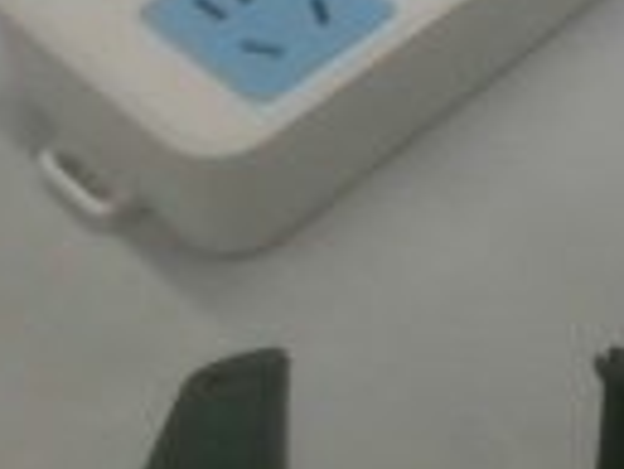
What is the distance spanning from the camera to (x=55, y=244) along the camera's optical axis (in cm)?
20.1

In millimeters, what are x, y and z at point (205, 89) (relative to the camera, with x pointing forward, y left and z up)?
(182, 18, 24)

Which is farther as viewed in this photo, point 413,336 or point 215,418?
point 413,336

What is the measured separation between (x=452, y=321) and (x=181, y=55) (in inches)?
2.60

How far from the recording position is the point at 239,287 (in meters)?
0.19

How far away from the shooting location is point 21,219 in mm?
205

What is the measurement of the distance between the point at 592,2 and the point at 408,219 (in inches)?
2.83

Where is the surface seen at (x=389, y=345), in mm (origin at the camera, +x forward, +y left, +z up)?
(185, -14, -20)

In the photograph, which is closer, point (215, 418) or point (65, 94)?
point (215, 418)

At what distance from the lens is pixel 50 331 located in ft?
0.62

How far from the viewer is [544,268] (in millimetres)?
194

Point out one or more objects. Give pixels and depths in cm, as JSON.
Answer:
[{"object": "strip", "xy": [370, 2], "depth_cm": 19.3}]

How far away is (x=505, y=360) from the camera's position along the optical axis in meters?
0.18

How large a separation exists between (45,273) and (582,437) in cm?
10.1

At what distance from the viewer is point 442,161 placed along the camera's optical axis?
210mm

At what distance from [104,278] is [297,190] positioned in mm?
39

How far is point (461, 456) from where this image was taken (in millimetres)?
171
